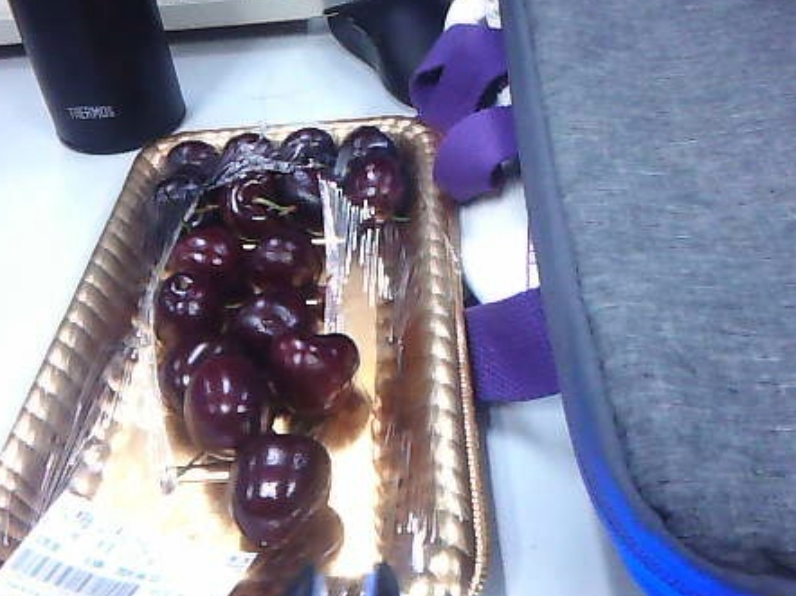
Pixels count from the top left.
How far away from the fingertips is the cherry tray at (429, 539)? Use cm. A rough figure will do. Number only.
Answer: 13
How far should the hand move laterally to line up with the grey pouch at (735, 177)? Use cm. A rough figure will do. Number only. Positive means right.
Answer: +10
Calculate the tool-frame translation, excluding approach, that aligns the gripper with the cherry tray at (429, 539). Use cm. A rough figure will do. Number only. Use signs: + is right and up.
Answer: [+1, -10]
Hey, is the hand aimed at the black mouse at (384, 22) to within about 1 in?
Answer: nope
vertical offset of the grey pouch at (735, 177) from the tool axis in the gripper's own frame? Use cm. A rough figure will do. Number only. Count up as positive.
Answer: -3
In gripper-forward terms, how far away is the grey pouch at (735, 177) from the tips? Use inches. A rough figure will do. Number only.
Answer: 6
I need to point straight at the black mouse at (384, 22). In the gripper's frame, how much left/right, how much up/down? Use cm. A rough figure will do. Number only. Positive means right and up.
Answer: [-2, -5]
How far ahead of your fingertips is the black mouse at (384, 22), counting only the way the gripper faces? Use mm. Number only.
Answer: 387
